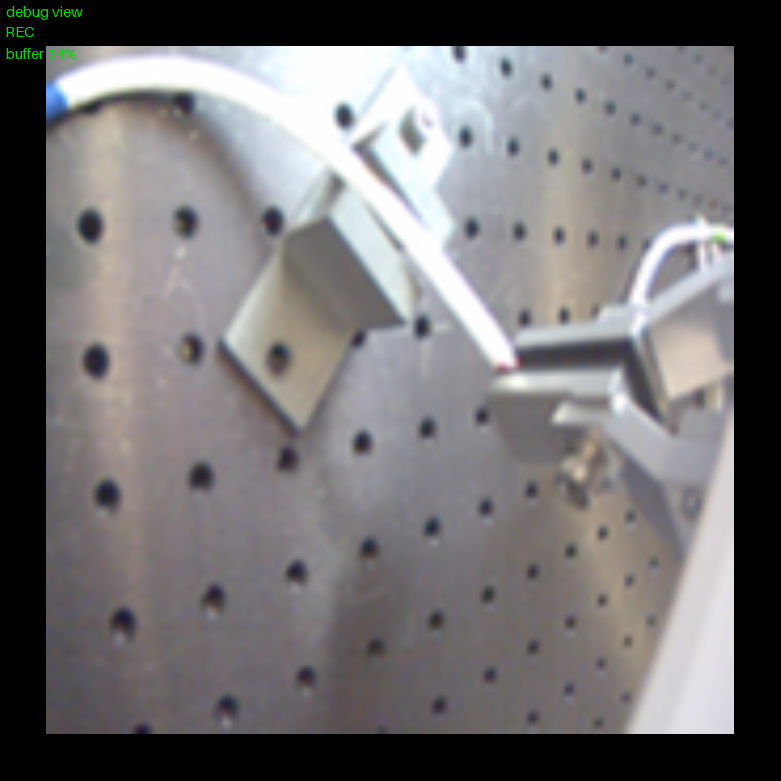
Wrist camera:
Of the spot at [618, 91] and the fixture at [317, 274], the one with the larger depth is the spot at [618, 91].
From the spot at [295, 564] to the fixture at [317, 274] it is 7 centimeters.
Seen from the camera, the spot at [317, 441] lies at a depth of 16 centimeters.
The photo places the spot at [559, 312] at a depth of 22 centimeters.
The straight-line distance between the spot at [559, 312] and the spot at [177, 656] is 17 centimeters.
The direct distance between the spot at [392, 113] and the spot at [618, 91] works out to 15 centimeters.
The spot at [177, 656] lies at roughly 14 centimeters from the camera.
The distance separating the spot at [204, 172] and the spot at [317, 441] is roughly 6 centimeters.
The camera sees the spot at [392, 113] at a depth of 17 centimeters.
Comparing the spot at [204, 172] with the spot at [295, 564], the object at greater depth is the spot at [295, 564].
